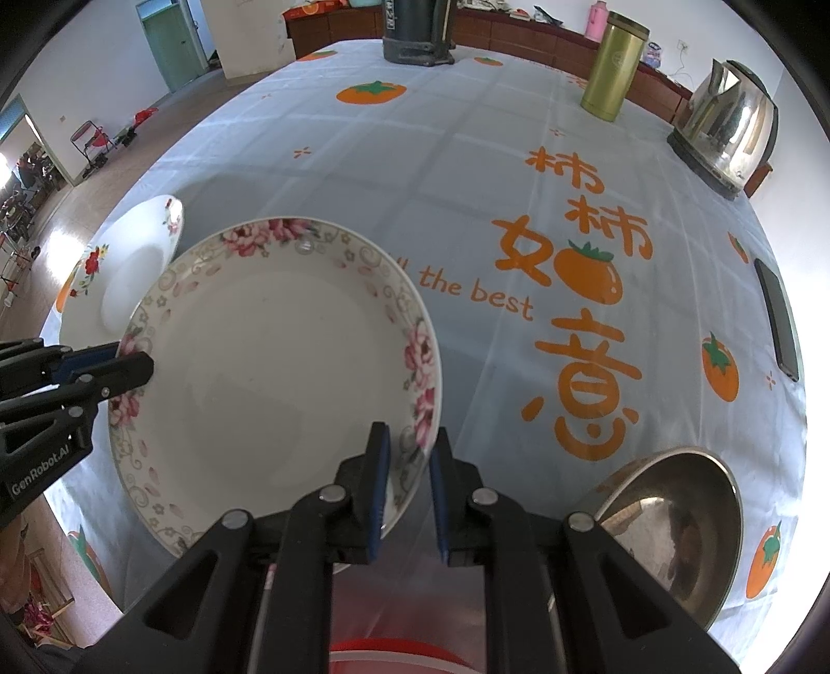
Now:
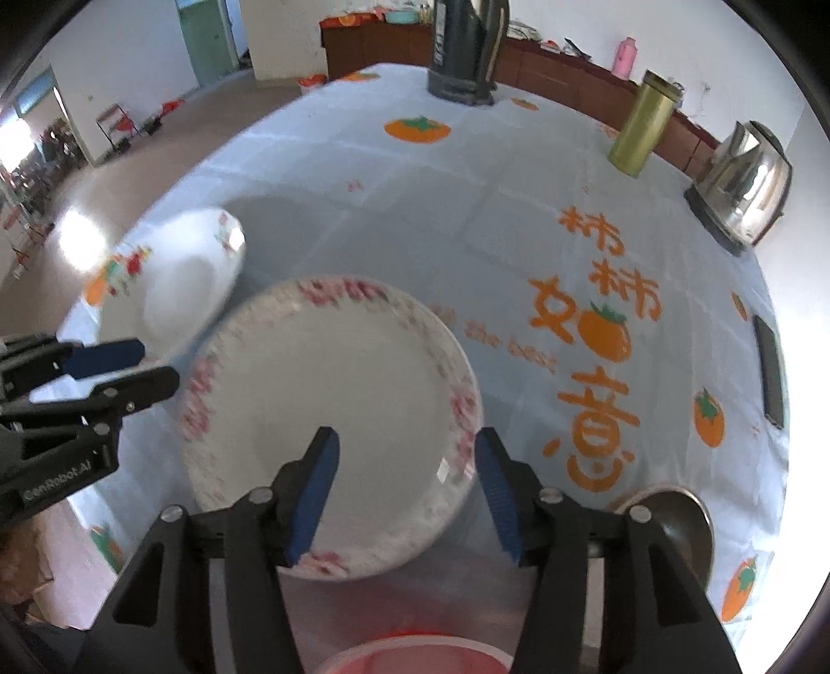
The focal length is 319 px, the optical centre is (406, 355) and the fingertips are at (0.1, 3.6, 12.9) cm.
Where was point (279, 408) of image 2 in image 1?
[211, 381]
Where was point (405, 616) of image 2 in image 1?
[372, 616]
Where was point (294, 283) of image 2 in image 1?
[217, 237]
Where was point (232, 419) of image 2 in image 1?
[161, 398]
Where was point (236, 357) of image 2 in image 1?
[162, 329]
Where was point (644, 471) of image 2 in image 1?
[651, 432]
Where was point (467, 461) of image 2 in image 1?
[423, 431]
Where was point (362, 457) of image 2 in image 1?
[308, 428]
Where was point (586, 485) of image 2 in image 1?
[580, 452]
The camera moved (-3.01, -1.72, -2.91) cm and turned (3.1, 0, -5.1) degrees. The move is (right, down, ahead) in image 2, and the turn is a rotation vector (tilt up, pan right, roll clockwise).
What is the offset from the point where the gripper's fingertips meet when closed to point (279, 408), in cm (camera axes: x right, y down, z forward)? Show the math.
Same point in image 1: (211, 381)
Lens distortion: too large to triangulate
Estimated depth: about 18.6 cm
Right of the camera: about -7.9 cm
Down from the camera: about 3.4 cm
From the fingertips = (right, down, depth) - fingertips = (-7.9, 3.4, 18.6) - (0.1, 3.6, 12.9) = (-8.0, -0.2, 5.7) cm
Between the fingers? no
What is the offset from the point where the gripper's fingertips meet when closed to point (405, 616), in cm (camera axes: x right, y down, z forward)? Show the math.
Same point in image 1: (372, 616)
Lens distortion: too large to triangulate
Estimated depth: about 14.5 cm
Right of the camera: about 0.0 cm
Down from the camera: about 15.9 cm
From the fingertips = (right, down, depth) - fingertips = (0.0, 15.9, 14.5) - (0.1, 3.6, 12.9) = (-0.1, 12.3, 1.6) cm
Between the fingers? no
